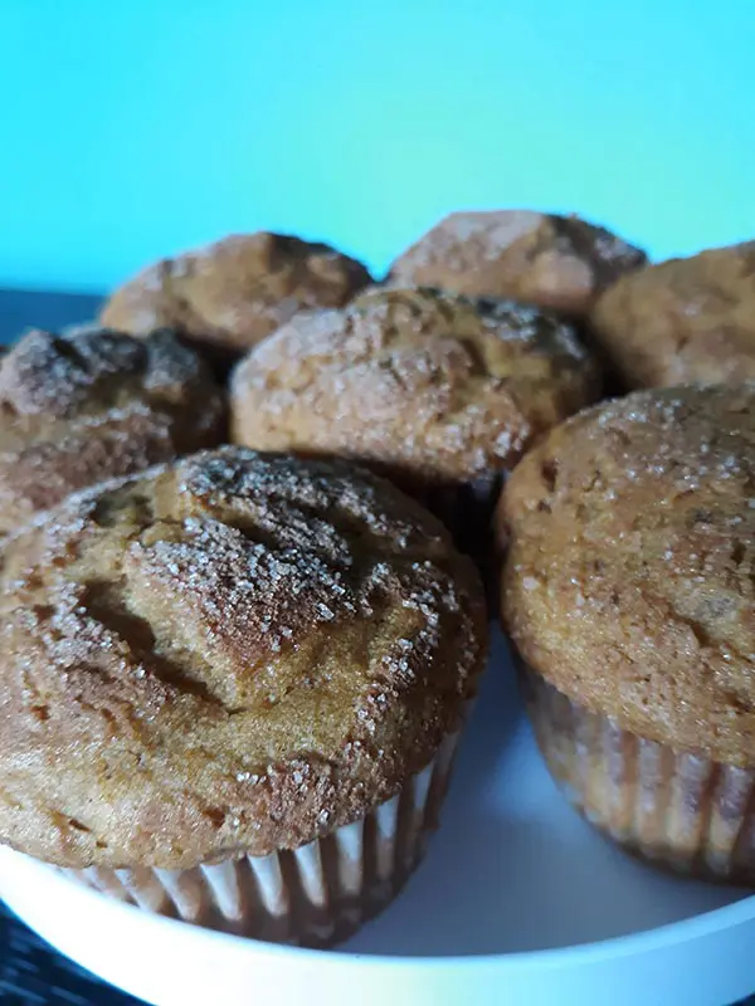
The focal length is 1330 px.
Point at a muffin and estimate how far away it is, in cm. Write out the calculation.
Pixel: (415, 394)
Endpoints: (232, 389), (592, 399)
Size in the image = √((592 - 232)² + (399 - 389)²) = 360 px
Real size ≈ 7.0 cm
Depth = focal length · real size / size in the image = 1330 · 7.0 / 360 = 25.9 cm
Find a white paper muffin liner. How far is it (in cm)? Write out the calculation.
Pixel: (300, 875)
Endpoints: (62, 872), (436, 826)
Size in the image = √((436 - 62)² + (872 - 826)²) = 377 px
Real size ≈ 6.0 cm
Depth = focal length · real size / size in the image = 1330 · 6.0 / 377 = 21.2 cm
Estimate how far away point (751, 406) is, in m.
0.231
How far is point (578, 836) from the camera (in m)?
0.234
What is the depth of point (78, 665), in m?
0.201
